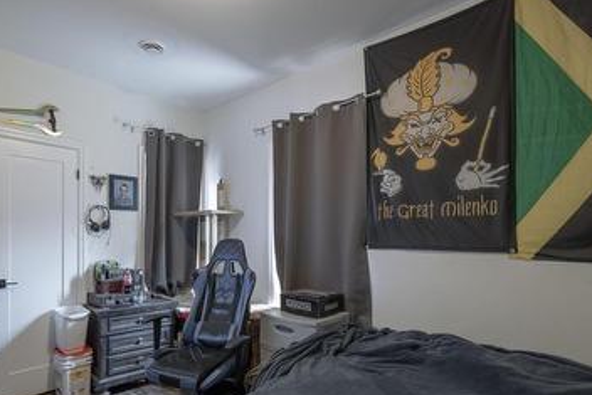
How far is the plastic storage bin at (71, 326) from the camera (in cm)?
290.1
